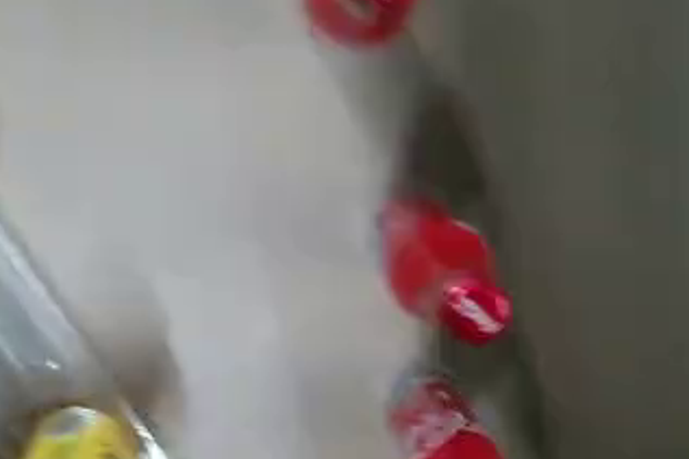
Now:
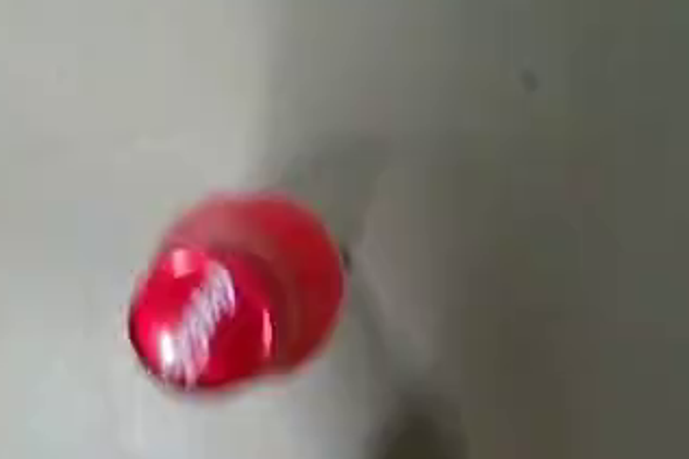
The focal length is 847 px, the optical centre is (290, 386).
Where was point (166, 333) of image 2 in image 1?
out of view
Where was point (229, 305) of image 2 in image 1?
out of view
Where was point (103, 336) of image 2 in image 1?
[223, 64]
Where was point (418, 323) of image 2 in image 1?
[439, 35]
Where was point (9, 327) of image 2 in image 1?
[156, 64]
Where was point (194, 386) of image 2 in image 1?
out of view
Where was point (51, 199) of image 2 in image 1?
out of view
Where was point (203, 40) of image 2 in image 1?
out of view
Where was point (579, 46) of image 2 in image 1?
out of view
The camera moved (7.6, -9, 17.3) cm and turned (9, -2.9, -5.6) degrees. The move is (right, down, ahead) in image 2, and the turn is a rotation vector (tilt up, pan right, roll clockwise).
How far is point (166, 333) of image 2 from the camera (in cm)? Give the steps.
Same point in image 1: out of view, so can't triangulate
Depth ≈ 15.0 cm
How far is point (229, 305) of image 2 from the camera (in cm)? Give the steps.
Same point in image 1: out of view, so can't triangulate
Depth ≈ 15.1 cm
